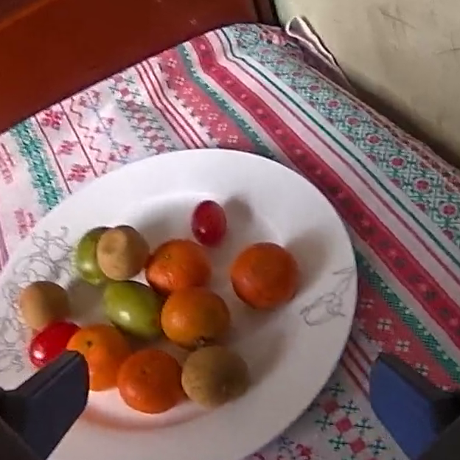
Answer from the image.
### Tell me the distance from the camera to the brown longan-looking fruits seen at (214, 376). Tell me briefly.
Looks like 22.7 cm.

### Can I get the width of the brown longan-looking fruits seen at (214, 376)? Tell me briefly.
Around 2.8 cm, I'd say.

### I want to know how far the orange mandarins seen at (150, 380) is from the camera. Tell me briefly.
It's roughly 23.3 cm from the lens.

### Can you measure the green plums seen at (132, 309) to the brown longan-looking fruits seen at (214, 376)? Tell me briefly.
Close to 5.6 cm.

